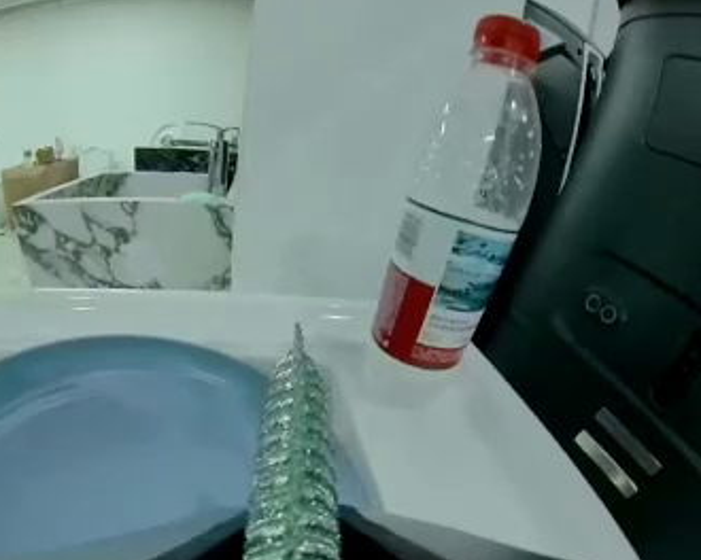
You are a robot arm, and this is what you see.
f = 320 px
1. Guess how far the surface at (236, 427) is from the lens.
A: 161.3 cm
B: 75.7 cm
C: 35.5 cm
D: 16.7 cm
D
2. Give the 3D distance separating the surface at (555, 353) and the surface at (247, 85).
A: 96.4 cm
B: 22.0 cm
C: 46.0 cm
C
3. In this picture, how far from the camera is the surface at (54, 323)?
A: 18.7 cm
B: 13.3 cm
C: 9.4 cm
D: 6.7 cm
A
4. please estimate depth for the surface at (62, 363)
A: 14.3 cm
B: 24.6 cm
A
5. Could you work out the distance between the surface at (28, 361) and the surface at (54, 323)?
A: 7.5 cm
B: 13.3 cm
A
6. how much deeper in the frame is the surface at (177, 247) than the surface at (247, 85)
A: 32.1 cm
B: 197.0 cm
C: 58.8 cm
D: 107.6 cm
A
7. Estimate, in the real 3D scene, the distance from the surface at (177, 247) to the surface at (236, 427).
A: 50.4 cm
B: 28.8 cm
A
